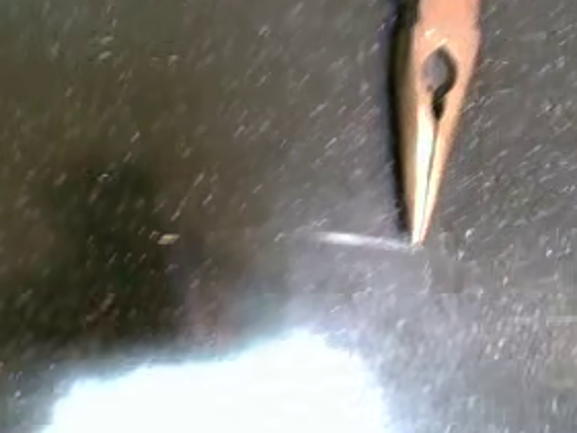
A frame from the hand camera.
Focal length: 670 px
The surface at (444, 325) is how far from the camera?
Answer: Maybe 19.6 centimeters.
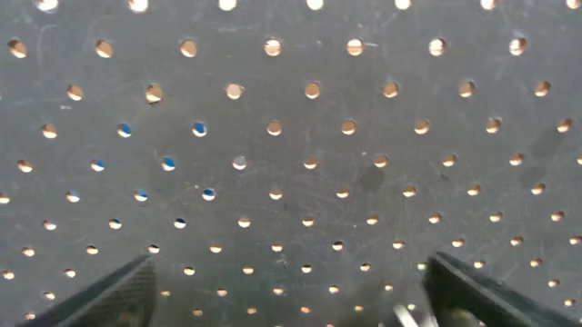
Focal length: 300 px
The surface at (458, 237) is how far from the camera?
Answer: Maybe 12.6 centimeters.
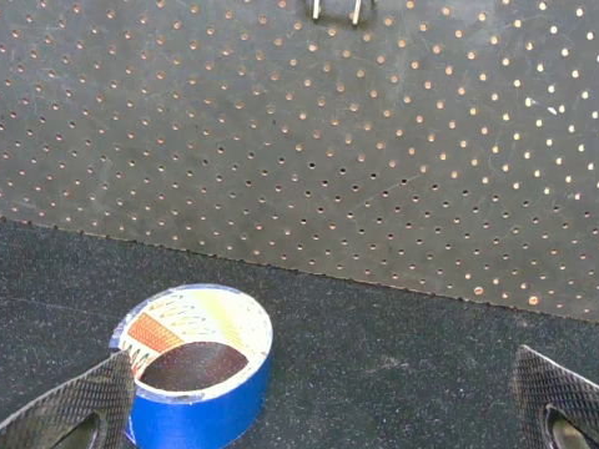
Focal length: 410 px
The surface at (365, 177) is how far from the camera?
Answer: Maybe 33.4 centimeters.
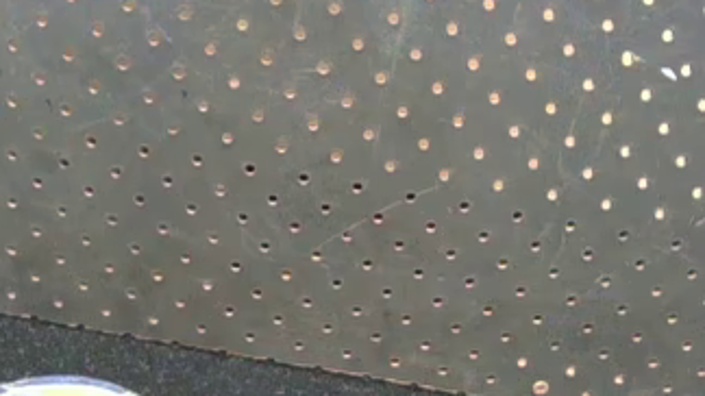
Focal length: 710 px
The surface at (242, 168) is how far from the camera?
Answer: Maybe 33.7 centimeters.
